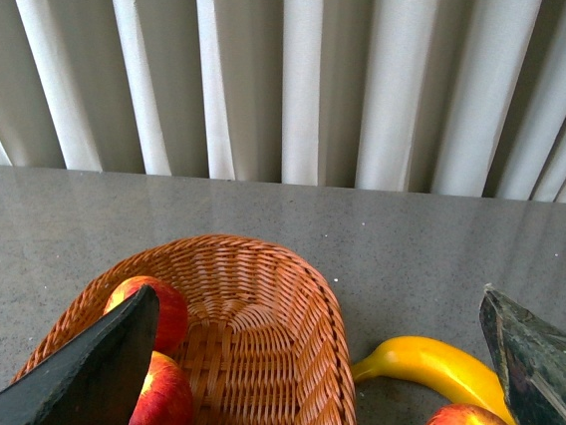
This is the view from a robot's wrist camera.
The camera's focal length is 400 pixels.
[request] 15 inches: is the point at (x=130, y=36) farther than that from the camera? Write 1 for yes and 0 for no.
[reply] 1
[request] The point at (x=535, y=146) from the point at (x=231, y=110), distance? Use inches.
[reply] Straight-line distance, the point at (x=535, y=146) to the point at (x=231, y=110): 18.9 inches.
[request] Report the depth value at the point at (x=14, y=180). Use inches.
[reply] From the lens, the point at (x=14, y=180) is about 28.2 inches away.
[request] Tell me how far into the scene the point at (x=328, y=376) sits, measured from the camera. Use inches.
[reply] In camera coordinates, the point at (x=328, y=376) has a depth of 11.5 inches.
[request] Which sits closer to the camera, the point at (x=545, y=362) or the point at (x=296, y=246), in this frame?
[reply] Comparing how far the point at (x=545, y=362) and the point at (x=296, y=246) are from the camera, the nearer is the point at (x=545, y=362).
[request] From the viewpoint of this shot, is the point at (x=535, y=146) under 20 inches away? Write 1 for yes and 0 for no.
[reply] 0
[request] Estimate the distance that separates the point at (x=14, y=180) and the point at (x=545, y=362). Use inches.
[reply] The segment joining the point at (x=14, y=180) and the point at (x=545, y=362) has a length of 33.2 inches.
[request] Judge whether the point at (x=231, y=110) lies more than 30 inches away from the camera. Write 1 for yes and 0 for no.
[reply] 0
